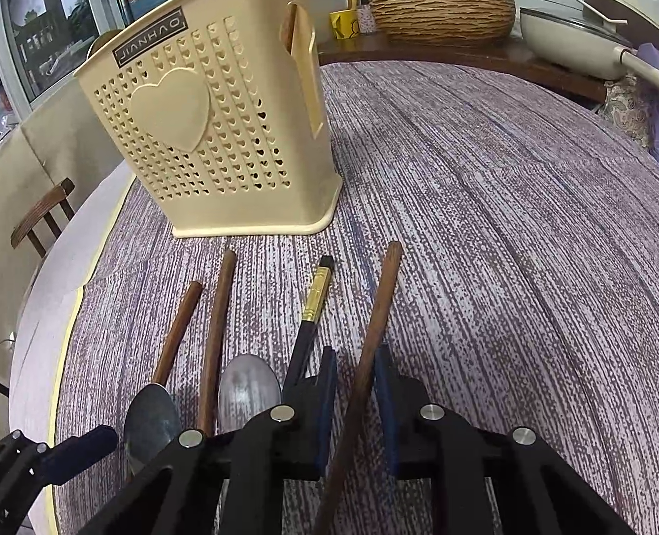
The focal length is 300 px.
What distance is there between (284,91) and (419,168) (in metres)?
0.12

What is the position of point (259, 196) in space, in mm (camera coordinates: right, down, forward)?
(-41, -42, 173)

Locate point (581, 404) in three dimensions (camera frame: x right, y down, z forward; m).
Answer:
(0.109, 0.060, 0.087)

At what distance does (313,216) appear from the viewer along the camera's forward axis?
0.18 metres

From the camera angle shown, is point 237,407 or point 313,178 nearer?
point 237,407

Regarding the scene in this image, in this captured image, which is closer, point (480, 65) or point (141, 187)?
point (141, 187)

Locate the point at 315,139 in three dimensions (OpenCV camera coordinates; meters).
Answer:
(-0.008, -0.071, 0.159)

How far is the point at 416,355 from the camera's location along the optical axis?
0.410ft

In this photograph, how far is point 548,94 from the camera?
28.9 cm

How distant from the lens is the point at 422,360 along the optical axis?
123 mm

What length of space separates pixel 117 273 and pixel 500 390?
0.895ft

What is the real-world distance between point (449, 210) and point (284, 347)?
126mm

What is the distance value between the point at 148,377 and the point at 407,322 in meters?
0.15

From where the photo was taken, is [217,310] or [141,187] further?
[141,187]

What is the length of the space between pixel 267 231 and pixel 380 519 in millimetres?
170

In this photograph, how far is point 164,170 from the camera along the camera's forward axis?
17.0 cm

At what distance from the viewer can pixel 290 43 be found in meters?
0.11

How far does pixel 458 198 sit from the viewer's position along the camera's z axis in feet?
0.59

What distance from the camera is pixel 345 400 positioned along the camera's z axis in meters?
0.12

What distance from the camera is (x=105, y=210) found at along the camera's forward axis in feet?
0.98

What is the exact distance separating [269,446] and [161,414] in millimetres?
78

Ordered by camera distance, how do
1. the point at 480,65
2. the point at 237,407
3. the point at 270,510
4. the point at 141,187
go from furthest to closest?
1. the point at 480,65
2. the point at 141,187
3. the point at 237,407
4. the point at 270,510

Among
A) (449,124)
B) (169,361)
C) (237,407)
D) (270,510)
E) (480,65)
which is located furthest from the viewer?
(480,65)
